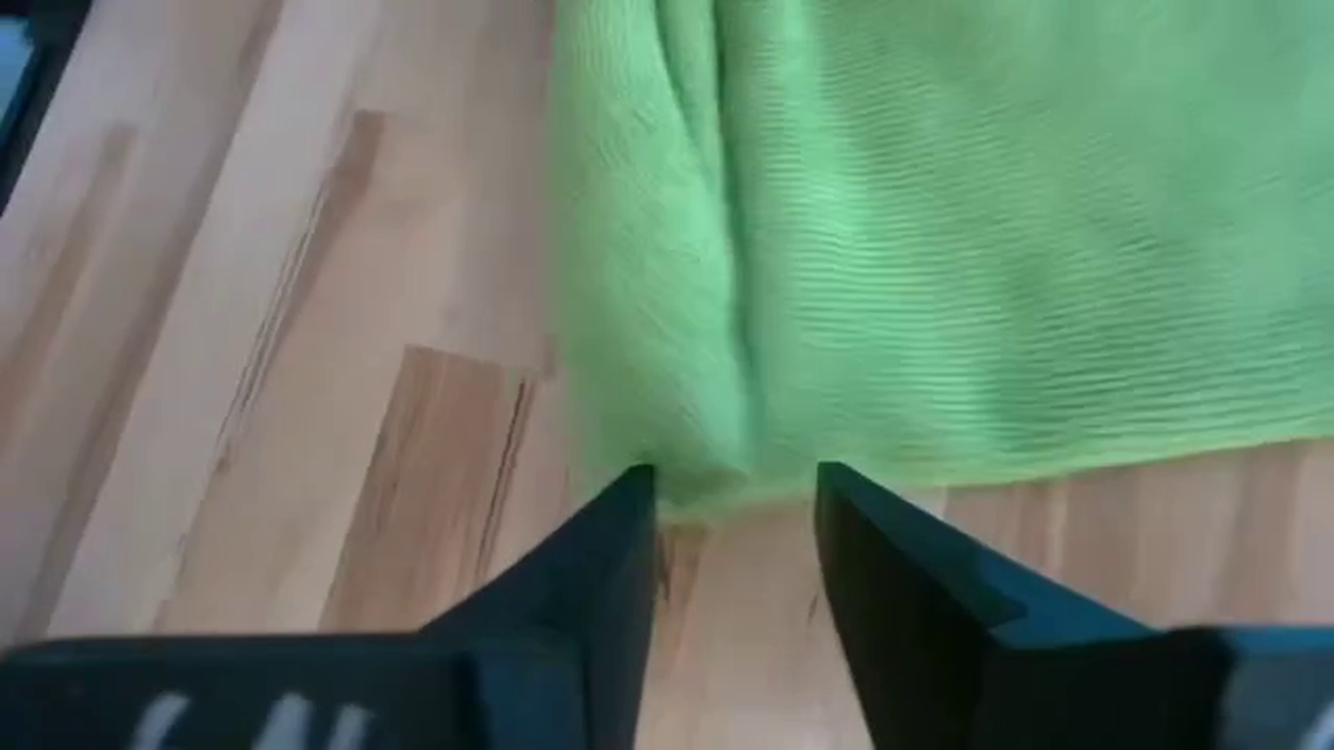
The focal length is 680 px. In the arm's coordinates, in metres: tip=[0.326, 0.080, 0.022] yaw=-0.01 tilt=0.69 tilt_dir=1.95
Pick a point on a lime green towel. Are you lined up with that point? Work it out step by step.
Lime green towel: pixel (943, 219)
Going straight down, the gripper lands at: (766, 505)
Error right in the image ≈ 0.037 m
Error up in the image ≈ 0.056 m
Image right, in the arm's axes = (cos(yaw), sin(yaw)) = (cos(-0.01), sin(-0.01)) = (1.000, -0.010)
Image up, in the arm's axes = (-sin(yaw), cos(yaw)) = (0.010, 1.000)
Move = error right · image right + error up · image up = 0.037 · (1.000, -0.010) + 0.056 · (0.010, 1.000) = (0.038, 0.056) m
Target = tip + move = (0.326, 0.080) + (0.038, 0.056) = (0.364, 0.136) m
Distance to move = √(0.038² + 0.056²) = 0.068 m
Lined up (within 0.02 m)? 0.068 ≥ 0.02, so no
